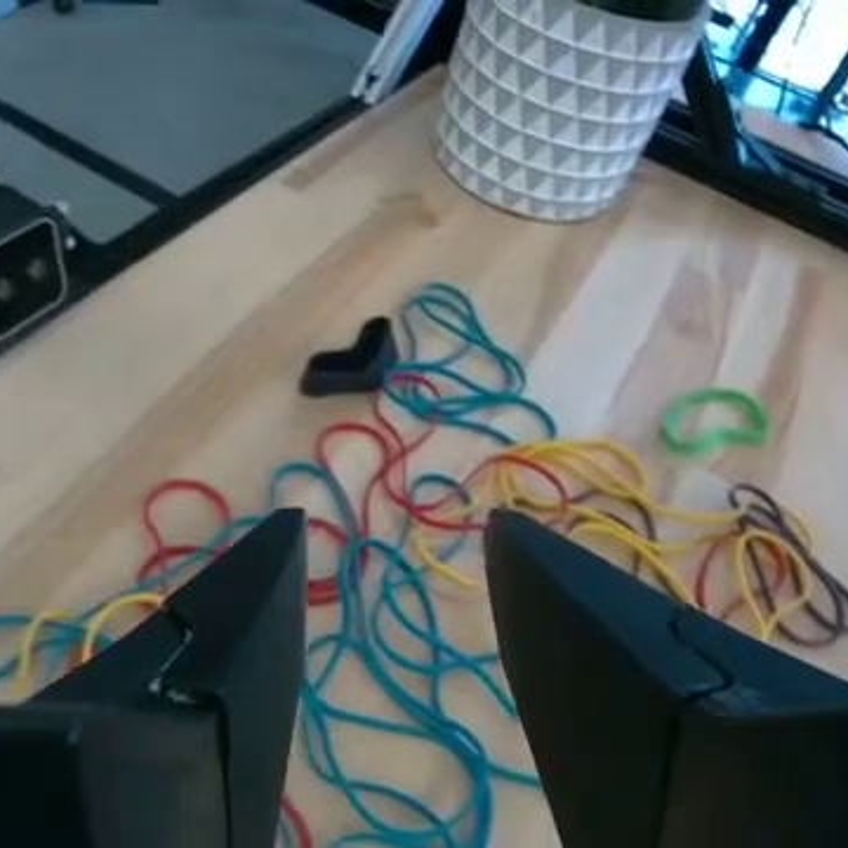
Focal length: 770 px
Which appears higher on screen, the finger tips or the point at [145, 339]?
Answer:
The point at [145, 339] is higher in the image.
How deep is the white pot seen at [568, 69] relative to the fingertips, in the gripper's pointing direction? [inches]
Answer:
13.7 inches.
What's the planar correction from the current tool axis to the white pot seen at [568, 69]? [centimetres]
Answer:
Move the gripper 10.8 centimetres right and 8.7 centimetres up.
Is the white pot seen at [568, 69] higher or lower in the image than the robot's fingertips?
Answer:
In the image, the white pot seen at [568, 69] appears higher than the robot's fingertips.
